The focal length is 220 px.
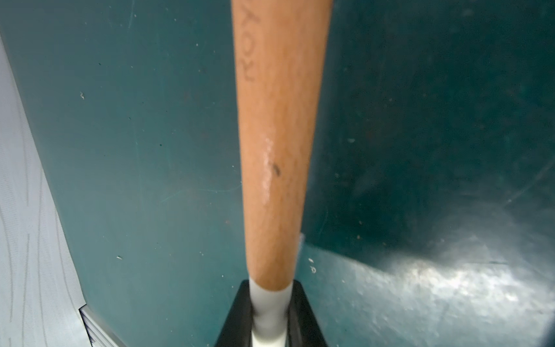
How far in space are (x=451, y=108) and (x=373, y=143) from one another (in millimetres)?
23

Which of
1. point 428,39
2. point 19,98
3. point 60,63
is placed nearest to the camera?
point 428,39

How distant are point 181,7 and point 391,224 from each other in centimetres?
13.0

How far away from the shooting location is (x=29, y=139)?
0.283 m

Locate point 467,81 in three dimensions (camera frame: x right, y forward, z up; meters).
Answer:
(0.054, 0.064, 0.025)

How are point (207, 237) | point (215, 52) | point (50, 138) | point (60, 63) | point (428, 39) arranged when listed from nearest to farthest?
1. point (428, 39)
2. point (215, 52)
3. point (207, 237)
4. point (60, 63)
5. point (50, 138)

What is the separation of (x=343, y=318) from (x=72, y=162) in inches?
11.21

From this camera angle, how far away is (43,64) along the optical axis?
191 mm

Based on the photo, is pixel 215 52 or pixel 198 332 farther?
pixel 198 332

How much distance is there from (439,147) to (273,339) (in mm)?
79

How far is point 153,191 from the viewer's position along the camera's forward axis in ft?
0.527

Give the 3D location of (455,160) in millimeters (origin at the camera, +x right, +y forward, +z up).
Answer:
(56, 71, 4)

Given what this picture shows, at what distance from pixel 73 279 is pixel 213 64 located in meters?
0.476

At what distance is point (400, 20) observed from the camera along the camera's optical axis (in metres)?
0.067

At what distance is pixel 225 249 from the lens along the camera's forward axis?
0.458 ft

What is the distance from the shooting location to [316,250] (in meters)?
0.106

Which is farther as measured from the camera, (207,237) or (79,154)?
(79,154)

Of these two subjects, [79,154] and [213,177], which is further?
[79,154]

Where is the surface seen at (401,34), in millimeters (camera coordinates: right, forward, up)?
(38, 68, 40)

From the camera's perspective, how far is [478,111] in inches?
2.56

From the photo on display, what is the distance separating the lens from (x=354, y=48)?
7.5 centimetres

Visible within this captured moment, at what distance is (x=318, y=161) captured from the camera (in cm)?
9.2

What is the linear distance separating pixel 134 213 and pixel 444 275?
21.2cm
